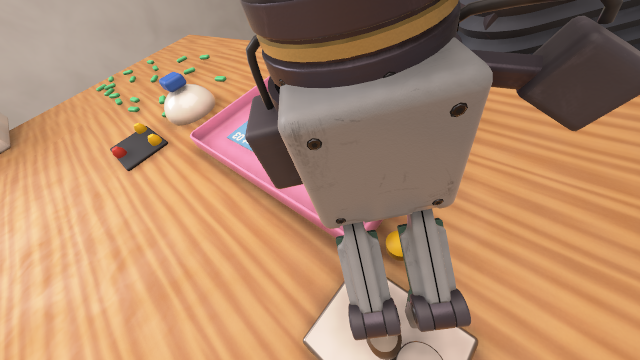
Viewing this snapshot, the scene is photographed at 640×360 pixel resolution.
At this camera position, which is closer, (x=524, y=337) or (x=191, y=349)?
(x=524, y=337)

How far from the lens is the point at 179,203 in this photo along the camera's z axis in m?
0.38

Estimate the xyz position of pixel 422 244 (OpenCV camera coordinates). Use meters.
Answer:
(0.044, 0.028, 0.105)

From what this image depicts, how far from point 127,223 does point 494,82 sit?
18.60 inches

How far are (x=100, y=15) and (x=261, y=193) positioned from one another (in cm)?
271.2

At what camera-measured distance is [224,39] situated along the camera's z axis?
0.89m

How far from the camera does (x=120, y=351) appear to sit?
251 mm

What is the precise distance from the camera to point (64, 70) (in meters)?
1.94

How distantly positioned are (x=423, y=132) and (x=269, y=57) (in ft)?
0.17

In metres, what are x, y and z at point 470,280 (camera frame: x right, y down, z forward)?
(0.136, 0.091, 0.219)

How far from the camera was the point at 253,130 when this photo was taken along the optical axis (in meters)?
0.09

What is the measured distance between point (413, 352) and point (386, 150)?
0.17 metres

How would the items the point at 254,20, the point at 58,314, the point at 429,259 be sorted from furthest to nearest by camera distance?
the point at 58,314 → the point at 429,259 → the point at 254,20

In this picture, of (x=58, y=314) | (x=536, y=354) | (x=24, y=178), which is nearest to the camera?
(x=536, y=354)

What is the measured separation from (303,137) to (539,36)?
596 millimetres

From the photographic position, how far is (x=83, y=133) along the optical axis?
64.0 cm

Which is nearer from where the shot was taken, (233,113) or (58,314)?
(58,314)

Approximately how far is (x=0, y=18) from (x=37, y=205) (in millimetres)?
2296

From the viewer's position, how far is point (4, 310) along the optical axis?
322mm

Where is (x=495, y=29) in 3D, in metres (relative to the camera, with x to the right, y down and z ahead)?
(0.313, -0.269, 0.432)

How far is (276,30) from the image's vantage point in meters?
0.06

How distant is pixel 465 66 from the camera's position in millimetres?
58

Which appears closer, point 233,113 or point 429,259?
point 429,259
